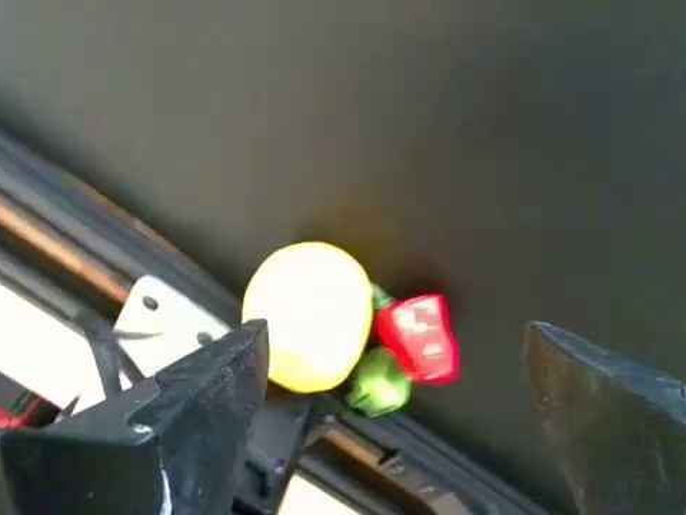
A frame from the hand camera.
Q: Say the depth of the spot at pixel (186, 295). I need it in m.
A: About 0.214 m from the camera.
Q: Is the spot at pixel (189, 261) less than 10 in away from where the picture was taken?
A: Yes.
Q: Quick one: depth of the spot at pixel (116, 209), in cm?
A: Approximately 21.2 cm.
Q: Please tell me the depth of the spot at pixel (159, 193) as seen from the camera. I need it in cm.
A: 20.4 cm.
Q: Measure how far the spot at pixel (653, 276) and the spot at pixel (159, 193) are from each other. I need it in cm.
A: Straight line: 20.6 cm.
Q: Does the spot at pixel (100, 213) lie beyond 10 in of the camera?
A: No.
